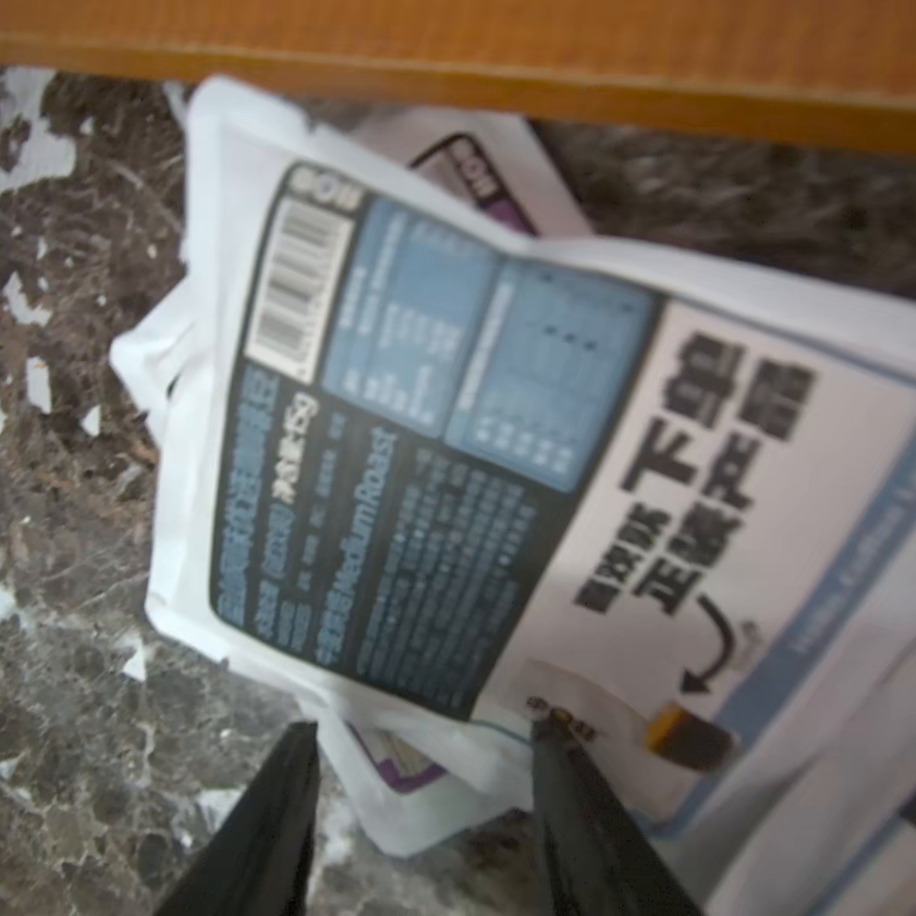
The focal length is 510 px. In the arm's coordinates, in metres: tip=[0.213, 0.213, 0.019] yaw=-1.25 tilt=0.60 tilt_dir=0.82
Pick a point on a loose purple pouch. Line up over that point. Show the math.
Loose purple pouch: at (478, 182)
Spot straight below the gripper: (430, 744)
Gap right in the picture ~ 0.010 m
Gap up in the picture ~ 0.100 m
Picture right, in the arm's axes = (cos(yaw), sin(yaw)) = (cos(-1.25), sin(-1.25)) = (0.315, -0.949)
Picture up, in the arm's axes = (-sin(yaw), cos(yaw)) = (0.949, 0.315)
Move = gap right * picture right + gap up * picture up = 0.010 * (0.315, -0.949) + 0.100 * (0.949, 0.315) = (0.098, 0.022) m
New position = tip + move = (0.213, 0.213) + (0.098, 0.022) = (0.311, 0.235) m
Distance to move = sqrt(0.098**2 + 0.022**2) = 0.100 m
Lined up before moving (within 0.02 m)? 0.100 >= 0.02, so no
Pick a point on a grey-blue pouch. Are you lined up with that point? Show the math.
Grey-blue pouch: at (488, 476)
Spot straight below the gripper: (430, 744)
Gap right in the picture ~ 0.015 m
Gap up in the picture ~ 0.047 m
Picture right, in the arm's axes = (cos(yaw), sin(yaw)) = (cos(-1.25), sin(-1.25)) = (0.315, -0.949)
Picture up, in the arm's axes = (-sin(yaw), cos(yaw)) = (0.949, 0.315)
Move = gap right * picture right + gap up * picture up = 0.015 * (0.315, -0.949) + 0.047 * (0.949, 0.315) = (0.049, 0.001) m
New position = tip + move = (0.213, 0.213) + (0.049, 0.001) = (0.262, 0.214) m
Distance to move = sqrt(0.049**2 + 0.001**2) = 0.049 m
Lined up (within 0.02 m)? 0.049 >= 0.02, so no
